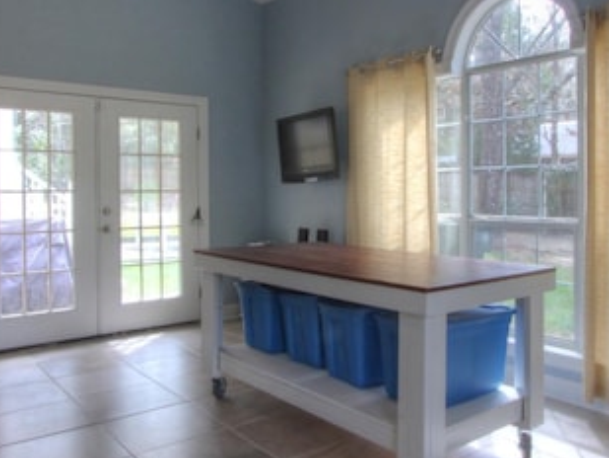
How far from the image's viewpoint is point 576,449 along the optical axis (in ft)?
8.56

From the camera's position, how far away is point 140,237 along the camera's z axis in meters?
5.07

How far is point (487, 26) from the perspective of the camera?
360 centimetres

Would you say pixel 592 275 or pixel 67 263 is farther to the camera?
pixel 67 263

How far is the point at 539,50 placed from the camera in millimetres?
3289

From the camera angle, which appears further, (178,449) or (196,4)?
(196,4)

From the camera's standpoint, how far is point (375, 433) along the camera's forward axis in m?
2.30

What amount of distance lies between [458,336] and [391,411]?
412 millimetres

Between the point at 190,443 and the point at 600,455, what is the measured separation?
6.22 feet

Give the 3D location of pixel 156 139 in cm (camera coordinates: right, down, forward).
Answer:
(-128, -80, 510)

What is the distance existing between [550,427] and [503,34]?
2342 millimetres

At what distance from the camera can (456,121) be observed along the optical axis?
383 centimetres

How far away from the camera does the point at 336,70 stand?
15.6 ft

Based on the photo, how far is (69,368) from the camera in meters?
4.11

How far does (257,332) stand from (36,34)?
299 centimetres

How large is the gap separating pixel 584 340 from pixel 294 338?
156cm

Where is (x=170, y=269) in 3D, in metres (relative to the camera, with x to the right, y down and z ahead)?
(-1.17, 0.35, 5.23)

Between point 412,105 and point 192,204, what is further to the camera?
point 192,204

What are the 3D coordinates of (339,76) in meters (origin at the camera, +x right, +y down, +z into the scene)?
(0.31, -1.30, 4.73)

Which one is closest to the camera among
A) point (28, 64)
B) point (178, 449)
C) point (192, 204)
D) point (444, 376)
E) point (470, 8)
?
point (444, 376)

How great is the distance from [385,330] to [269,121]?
360 cm

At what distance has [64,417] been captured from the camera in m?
3.21

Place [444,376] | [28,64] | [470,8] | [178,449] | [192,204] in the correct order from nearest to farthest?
[444,376] < [178,449] < [470,8] < [28,64] < [192,204]
